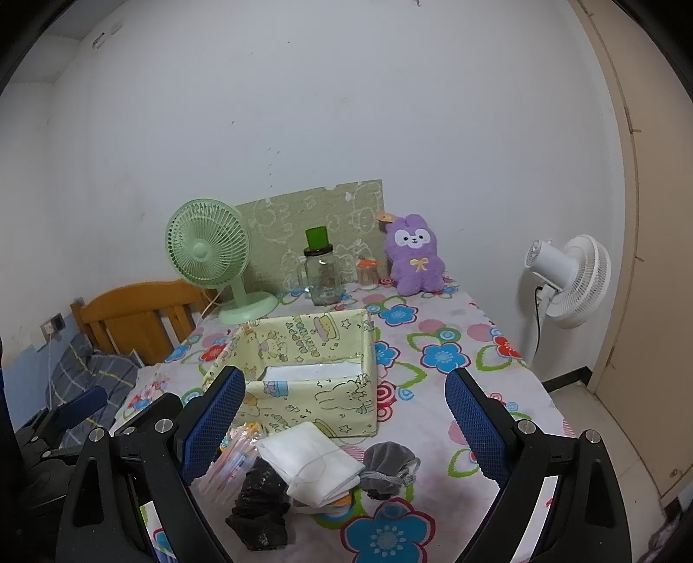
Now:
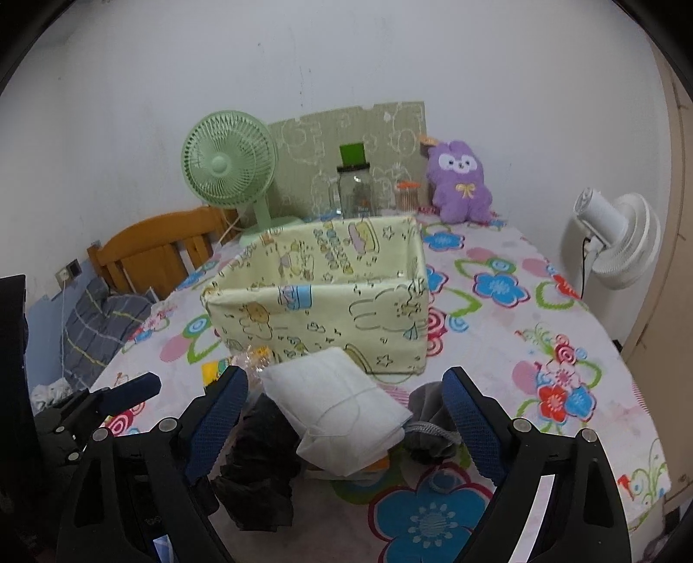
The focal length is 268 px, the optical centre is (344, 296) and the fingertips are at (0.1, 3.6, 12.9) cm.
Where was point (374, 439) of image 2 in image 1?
[337, 484]
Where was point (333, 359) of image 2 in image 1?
[306, 431]
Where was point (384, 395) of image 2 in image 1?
[344, 454]
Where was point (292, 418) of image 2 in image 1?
[281, 472]
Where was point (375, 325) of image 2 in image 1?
[334, 406]
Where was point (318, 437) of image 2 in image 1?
[299, 483]
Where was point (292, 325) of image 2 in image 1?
[275, 407]
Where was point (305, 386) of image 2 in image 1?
[288, 451]
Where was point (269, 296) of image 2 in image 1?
[257, 388]
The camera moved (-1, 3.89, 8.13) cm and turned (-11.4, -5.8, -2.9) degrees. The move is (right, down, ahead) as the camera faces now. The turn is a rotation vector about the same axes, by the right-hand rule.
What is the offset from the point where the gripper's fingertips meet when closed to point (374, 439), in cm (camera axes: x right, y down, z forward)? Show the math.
Same point in image 1: (337, 484)
Lens distortion: too large to triangulate
Depth: about 13.7 cm
Right of the camera: about 1.7 cm
Down from the camera: about 8.2 cm
Offset = (right, down, depth) - fingertips = (1.7, 8.2, 13.7) - (0.1, 3.6, 12.9) = (1.6, 4.6, 0.8) cm
Between the fingers? no
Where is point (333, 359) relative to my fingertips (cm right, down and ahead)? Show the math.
Same point in image 1: (306, 431)
Lens distortion: too large to triangulate
Depth: about 19.1 cm
Right of the camera = (x - centre x) * depth / focal length = (333 - 344) * 19.1 / 268 = -0.8 cm
Down from the camera = (y - centre y) * depth / focal length = (359 - 296) * 19.1 / 268 = 4.5 cm
Offset = (right, down, depth) - fingertips = (-0.8, 4.5, 19.1) - (0.1, 3.6, 12.9) = (-0.9, 0.9, 6.2) cm
Between the fingers? no
